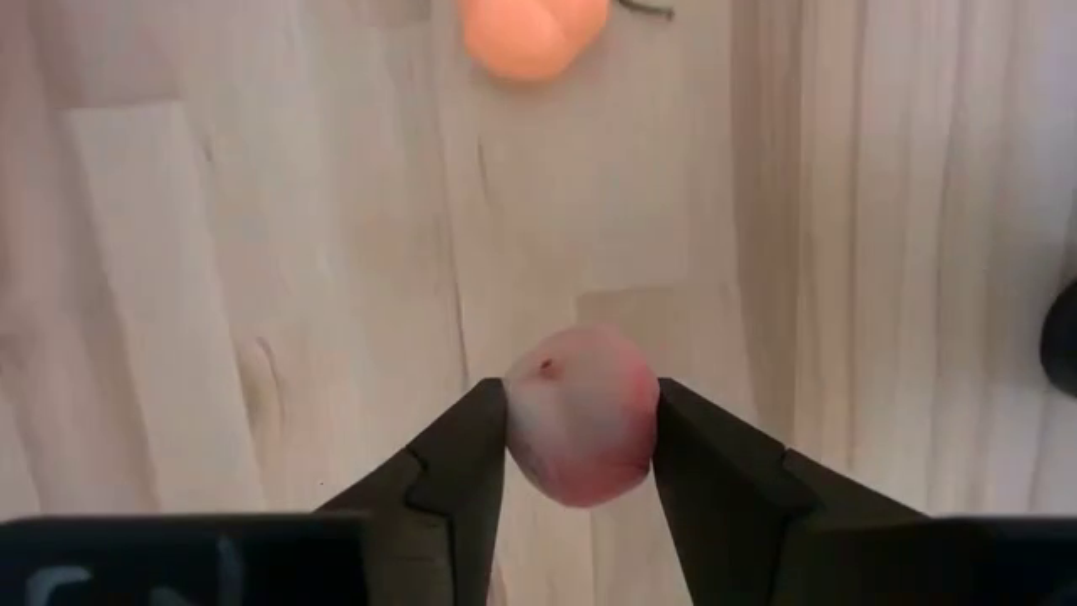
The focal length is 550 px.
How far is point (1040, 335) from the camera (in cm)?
24.2
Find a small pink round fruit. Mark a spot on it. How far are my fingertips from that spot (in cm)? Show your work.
Where the fingertips would meet: pixel (588, 399), depth ≈ 10.9 cm
Small pink round fruit: pixel (581, 381), depth ≈ 10.1 cm
Forward = object depth − fingertip depth = 10.1 − 10.9 = -0.8 cm
Right of the fingertips ≈ -0.2 cm
Down from the fingertips ≈ -0.5 cm
Straight-line distance = √(forward² + right² + down²) = √((-0.8)² + (-0.2)² + (-0.5)²) = 1.0 cm
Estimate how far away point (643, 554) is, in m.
0.250
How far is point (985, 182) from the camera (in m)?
0.227
